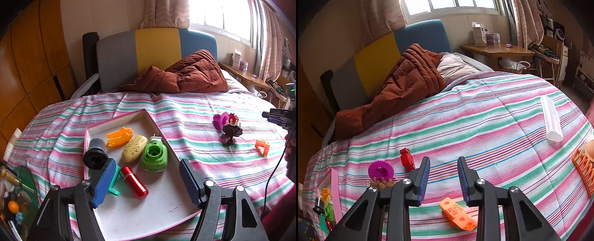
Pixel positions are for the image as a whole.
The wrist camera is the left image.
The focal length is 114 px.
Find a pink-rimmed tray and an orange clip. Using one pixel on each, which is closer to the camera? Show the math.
Pink-rimmed tray: pixel (148, 219), depth ≈ 15.7 cm
Orange clip: pixel (120, 136), depth ≈ 27.1 cm
Depths: 15.7 < 27.1
Answer: pink-rimmed tray
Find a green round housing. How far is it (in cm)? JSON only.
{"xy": [154, 155], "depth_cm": 20.5}
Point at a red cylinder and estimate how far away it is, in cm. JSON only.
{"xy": [134, 182], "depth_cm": 19.1}
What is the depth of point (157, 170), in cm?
20.8
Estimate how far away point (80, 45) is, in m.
0.894
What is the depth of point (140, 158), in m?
0.249
